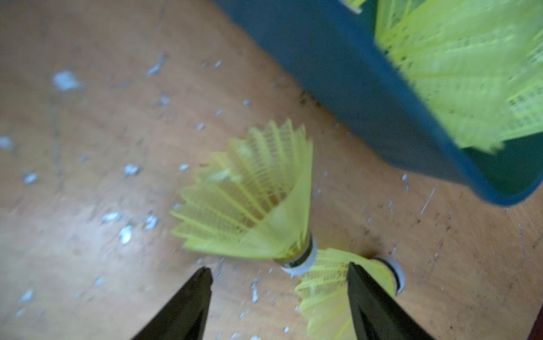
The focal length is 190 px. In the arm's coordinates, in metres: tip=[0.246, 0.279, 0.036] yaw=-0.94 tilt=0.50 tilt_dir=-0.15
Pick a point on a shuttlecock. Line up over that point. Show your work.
Shuttlecock: at (244, 214)
Going straight down, the gripper lands at: (260, 252)
Gap right in the image ~ -0.010 m
Gap up in the image ~ 0.023 m
Image right, in the arm's axes = (cos(yaw), sin(yaw)) = (cos(-0.94), sin(-0.94)) = (0.590, -0.808)
Image up, in the arm's axes = (-sin(yaw), cos(yaw)) = (0.808, 0.590)
Move = gap right * image right + gap up * image up = -0.010 * (0.590, -0.808) + 0.023 * (0.808, 0.590) = (0.013, 0.022) m
New position = tip + move = (0.246, 0.279) + (0.013, 0.022) = (0.259, 0.301) m
Distance to move = sqrt(0.013**2 + 0.022**2) = 0.026 m
Already lined up (within 0.02 m)? 0.026 >= 0.02, so no
